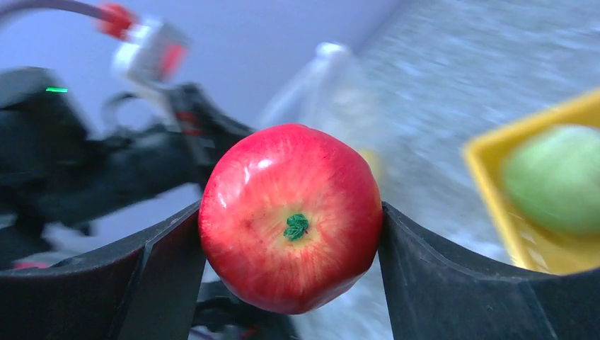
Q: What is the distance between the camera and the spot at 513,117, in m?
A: 0.387 metres
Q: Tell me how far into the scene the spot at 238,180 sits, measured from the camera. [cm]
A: 10.8 centimetres
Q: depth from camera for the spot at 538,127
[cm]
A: 30.9 centimetres
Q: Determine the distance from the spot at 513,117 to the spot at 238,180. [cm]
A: 40.7 centimetres
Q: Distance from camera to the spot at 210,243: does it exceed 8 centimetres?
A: yes
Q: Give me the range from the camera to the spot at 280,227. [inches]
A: 4.1 inches
